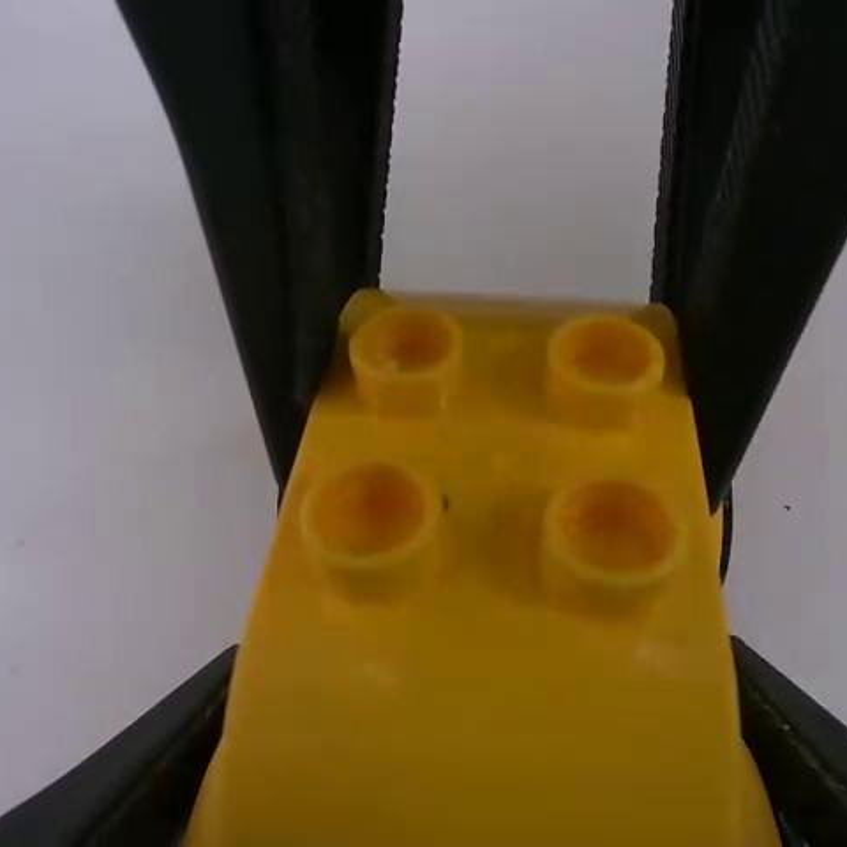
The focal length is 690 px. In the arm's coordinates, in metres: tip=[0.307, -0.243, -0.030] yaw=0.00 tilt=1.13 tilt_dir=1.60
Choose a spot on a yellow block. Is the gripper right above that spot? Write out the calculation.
Yellow block: pixel (484, 660)
Where the gripper would land: (480, 680)
Offset right in the picture ≈ 0.004 m
Offset up in the picture ≈ -0.014 m (as if seen from straight overhead; perspective puts the point's pixel above the landing spot)
Picture right, in the arm's axes = (cos(yaw), sin(yaw)) = (cos(0.00), sin(0.00)) = (1.000, 0.000)
Picture up, in the arm's axes = (-sin(yaw), cos(yaw)) = (0.000, 1.000)
Move = offset right × picture right + offset up × picture up = 0.004 × (1.000, 0.000) + (-0.014) × (0.000, 1.000) = (0.004, -0.014) m
Goal = tip + move = (0.307, -0.243) + (0.004, -0.014) = (0.311, -0.257) m
Length of the move = √(0.004² + (-0.014)²) = 0.015 m
Lined up (within 0.02 m)? 0.015 < 0.02, so yes
